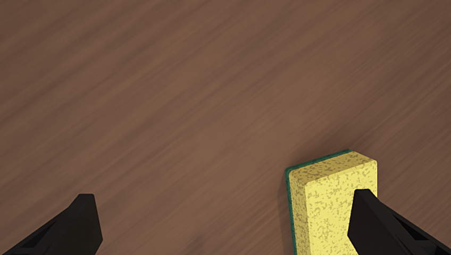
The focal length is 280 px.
The sponge at (326, 201), left or right of the fingertips, and how much? Tell me briefly.

About 0.078 m right, I think.

How much approach distance remains between the fingertips and the sponge at (326, 201)? Tell me briefly.

0.101 m forward.

I need to point straight at the spot at pixel (173, 102). How much left/right, how much up/down? Tell me briefly.

Needs 0.034 m left and 0.011 m up to point at the spot at pixel (173, 102).

How far forward is the spot at pixel (173, 102), measured from the fingertips along where the gripper points? Tell me briefly.

Still 0.108 m.

How far is the spot at pixel (6, 116) from the end of the gripper fingers? Tell me briefly.

The spot at pixel (6, 116) is 0.149 m away.

Which side of the fingers is the spot at pixel (359, 180) on, and how far over? Tell me briefly.

Approximately 0.105 m right.

